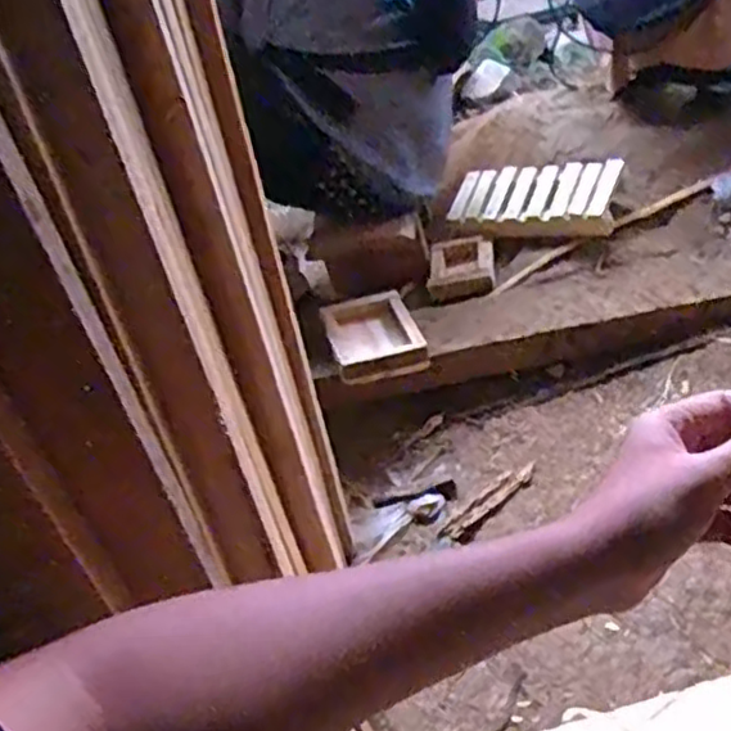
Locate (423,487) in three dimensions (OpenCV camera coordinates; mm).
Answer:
(78, 164, 1085)

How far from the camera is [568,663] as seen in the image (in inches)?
33.85

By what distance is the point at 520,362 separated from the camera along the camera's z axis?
1182 mm

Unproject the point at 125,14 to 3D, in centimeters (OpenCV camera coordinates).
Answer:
(-14.4, -21.1, 50.9)

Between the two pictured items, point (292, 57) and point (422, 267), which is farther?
point (422, 267)

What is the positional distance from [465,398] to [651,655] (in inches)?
17.50

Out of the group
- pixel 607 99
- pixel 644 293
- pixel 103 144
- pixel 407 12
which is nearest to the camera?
pixel 103 144

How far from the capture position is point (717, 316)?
1204mm

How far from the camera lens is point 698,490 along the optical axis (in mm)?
382

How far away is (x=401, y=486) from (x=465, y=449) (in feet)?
0.365

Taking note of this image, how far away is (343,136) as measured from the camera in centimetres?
119.3

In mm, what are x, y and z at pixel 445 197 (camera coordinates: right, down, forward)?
(149, -310, 1517)

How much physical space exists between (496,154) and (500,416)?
56.5 cm

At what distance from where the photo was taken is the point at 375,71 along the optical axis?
1.155 metres

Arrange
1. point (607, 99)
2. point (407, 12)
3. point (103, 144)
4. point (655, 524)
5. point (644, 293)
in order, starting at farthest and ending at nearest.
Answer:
point (607, 99), point (644, 293), point (407, 12), point (103, 144), point (655, 524)

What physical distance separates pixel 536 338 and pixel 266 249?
52.1 cm

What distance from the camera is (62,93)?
1.350ft

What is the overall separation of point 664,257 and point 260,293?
0.812m

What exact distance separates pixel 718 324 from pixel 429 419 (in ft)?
1.510

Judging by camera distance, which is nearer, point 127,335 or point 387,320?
point 127,335

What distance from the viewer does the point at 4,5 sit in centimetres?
37.9

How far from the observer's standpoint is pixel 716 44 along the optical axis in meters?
1.291
